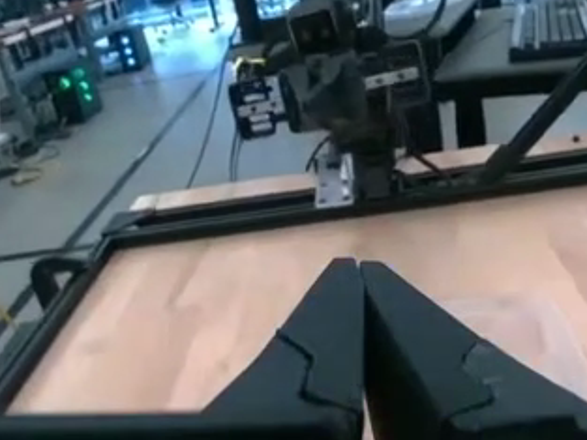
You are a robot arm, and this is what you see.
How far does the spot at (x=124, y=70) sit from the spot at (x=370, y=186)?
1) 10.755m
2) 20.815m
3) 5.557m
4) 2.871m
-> 3
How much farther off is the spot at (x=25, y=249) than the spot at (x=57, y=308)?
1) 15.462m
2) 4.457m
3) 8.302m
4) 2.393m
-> 4
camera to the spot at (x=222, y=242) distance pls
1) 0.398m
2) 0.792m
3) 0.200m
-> 2
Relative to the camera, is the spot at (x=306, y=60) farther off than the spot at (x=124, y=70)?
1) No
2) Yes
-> 1
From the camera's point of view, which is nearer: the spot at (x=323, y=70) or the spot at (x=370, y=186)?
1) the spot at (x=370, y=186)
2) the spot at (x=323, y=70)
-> 2
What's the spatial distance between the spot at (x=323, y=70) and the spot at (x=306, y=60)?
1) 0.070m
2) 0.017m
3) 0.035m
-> 3
